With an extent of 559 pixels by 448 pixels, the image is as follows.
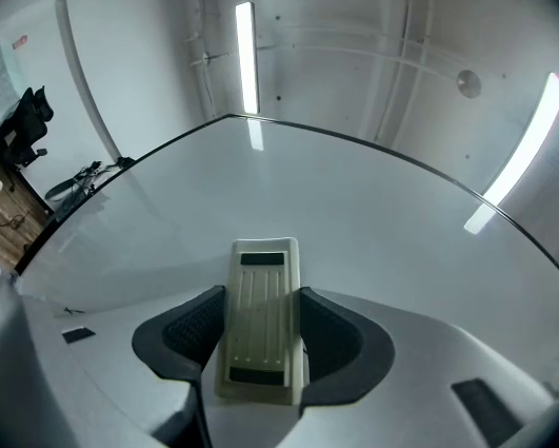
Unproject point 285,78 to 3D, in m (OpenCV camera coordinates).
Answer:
(0.108, -1.833, 1.541)

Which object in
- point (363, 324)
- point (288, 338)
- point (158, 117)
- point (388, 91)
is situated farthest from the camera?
point (158, 117)

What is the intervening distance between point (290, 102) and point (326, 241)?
2349 mm

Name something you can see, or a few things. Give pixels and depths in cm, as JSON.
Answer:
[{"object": "eraser", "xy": [261, 320], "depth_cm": 9.2}]

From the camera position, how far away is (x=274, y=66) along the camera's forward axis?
1.45m

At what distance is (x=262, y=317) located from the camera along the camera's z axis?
3.66 inches

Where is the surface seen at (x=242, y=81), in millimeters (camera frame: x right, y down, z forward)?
(-379, -1512, 1281)

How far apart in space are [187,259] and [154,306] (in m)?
0.05

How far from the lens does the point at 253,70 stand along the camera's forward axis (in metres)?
1.15

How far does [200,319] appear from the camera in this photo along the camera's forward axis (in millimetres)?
71

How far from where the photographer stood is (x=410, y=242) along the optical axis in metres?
0.15

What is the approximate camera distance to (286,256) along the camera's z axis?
0.346 ft

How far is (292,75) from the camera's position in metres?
1.49

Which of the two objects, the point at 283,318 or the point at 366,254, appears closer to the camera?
the point at 283,318

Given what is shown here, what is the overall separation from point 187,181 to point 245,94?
1.80 meters

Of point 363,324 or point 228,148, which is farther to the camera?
point 228,148

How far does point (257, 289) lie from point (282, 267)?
22mm

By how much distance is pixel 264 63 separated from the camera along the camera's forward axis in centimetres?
145.1
